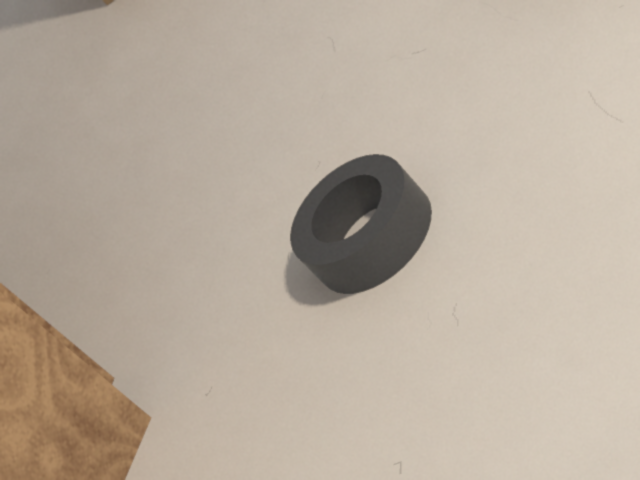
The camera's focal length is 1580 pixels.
Please verify whether the lens is less than 100 cm from the spot at pixel [365, 368].
Yes.

How far does the spot at pixel [29, 417] lie from the point of view of this shot? Give it in cm.
57.2 cm.

Are the camera and the spot at pixel [3, 74] less than 60 cm apart?
No.

The spot at pixel [412, 477] or the spot at pixel [144, 439]: which one is farther away from the camera?
The spot at pixel [144, 439].

Along the viewing direction, how far away is the spot at pixel [238, 207]? Give it in cm.
67.2 cm.

Tell me the distance between the camera and the spot at pixel [61, 322]. Give it in cm.
70.1 cm.

Between the spot at pixel [412, 477] and the spot at pixel [238, 207], what's the distance? Give it in cm.
19.5 cm.

how far apart the spot at pixel [29, 417] and the spot at pixel [61, 322]
Give it in cm.
13.2 cm.

